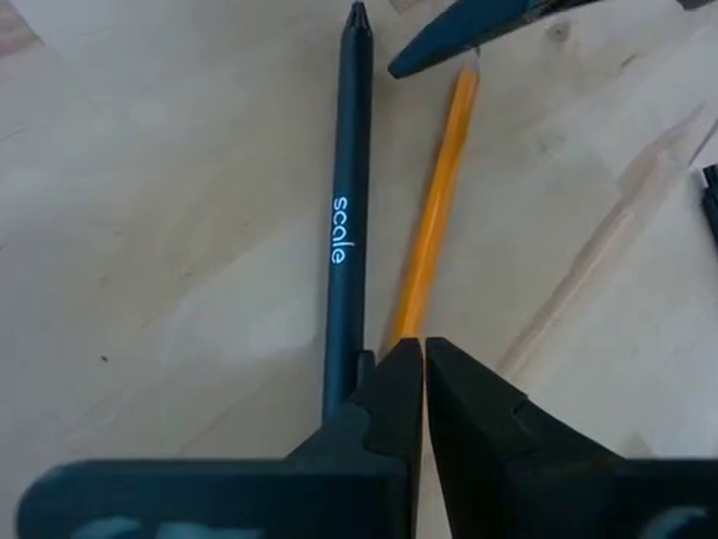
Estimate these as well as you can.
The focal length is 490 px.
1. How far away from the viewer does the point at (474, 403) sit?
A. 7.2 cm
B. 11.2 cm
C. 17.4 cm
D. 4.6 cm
A
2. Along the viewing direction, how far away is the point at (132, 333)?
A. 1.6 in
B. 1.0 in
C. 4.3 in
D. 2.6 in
C
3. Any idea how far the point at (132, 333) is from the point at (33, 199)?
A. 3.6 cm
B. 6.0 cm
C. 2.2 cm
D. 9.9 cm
A
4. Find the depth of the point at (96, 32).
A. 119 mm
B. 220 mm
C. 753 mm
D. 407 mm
A
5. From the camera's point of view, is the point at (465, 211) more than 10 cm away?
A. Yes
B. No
A
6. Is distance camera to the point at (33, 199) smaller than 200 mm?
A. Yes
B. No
A
